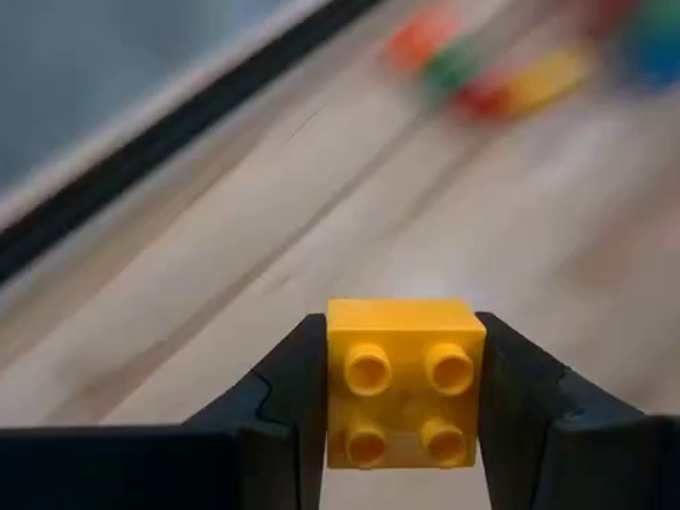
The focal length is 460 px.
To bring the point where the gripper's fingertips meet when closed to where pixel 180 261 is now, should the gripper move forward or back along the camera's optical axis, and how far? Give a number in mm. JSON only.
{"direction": "forward", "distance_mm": 163}

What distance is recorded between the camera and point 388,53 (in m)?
0.326

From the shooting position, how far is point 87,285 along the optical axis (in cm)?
26.1

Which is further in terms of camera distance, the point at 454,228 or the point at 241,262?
the point at 454,228

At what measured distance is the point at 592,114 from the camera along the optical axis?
1.129 ft

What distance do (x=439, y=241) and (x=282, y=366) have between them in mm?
238

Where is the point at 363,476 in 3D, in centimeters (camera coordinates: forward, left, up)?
(26.2, -1.4, -12.8)

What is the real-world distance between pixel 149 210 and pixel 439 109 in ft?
0.671

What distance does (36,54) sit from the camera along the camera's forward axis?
0.285 meters

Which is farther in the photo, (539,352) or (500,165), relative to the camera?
(500,165)

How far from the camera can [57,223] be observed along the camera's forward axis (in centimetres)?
26.3

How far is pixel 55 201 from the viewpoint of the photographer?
0.861 ft

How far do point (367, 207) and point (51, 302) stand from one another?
0.628 feet

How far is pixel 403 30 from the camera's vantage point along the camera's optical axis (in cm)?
33.2

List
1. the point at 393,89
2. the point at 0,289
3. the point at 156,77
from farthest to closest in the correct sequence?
the point at 393,89, the point at 156,77, the point at 0,289

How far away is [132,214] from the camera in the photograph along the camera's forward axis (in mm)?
273

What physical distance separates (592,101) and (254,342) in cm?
30.7

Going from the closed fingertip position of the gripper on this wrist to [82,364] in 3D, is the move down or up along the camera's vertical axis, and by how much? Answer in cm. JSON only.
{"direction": "down", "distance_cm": 4.0}

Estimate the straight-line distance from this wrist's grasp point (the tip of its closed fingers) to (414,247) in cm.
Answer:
19.4

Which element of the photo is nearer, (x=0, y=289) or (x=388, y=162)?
(x=0, y=289)

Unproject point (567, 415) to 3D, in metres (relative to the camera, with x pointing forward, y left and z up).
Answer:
(0.061, -0.031, -0.022)

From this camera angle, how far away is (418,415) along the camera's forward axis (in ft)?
0.293

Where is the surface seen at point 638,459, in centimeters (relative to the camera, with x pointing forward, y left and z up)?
(4.5, -3.0, -2.1)

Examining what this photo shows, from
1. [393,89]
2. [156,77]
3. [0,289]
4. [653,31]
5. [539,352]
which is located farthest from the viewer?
[653,31]

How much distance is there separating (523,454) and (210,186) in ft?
0.827

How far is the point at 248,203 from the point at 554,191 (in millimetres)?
214

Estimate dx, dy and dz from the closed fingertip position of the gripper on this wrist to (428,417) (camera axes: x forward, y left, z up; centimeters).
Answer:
(-2.0, -0.5, -1.2)
